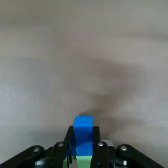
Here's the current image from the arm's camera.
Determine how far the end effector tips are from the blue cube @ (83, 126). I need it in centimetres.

Around 2.5 centimetres, I'd say.

